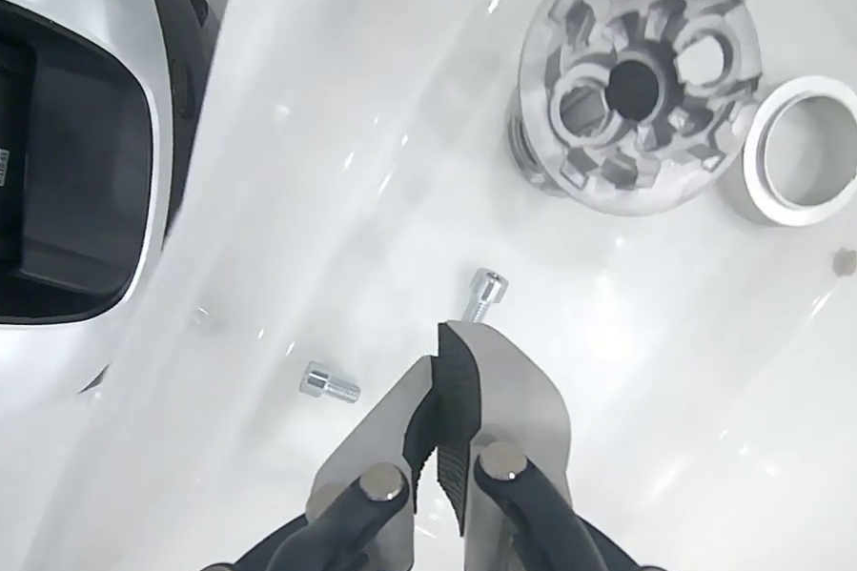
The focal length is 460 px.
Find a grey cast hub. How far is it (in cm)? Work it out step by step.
Location: (642, 114)
Endpoints: (523, 40), (751, 116)
Size in pixels = √((751 - 523)² + (116 - 40)²) = 240 px
True size ≈ 5.3 cm
Depth = focal length × true size / size in pixels = 460 × 5.3 / 240 = 10.2 cm
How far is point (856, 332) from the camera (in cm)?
18.7
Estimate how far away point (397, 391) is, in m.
0.109
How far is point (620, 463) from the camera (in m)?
0.195
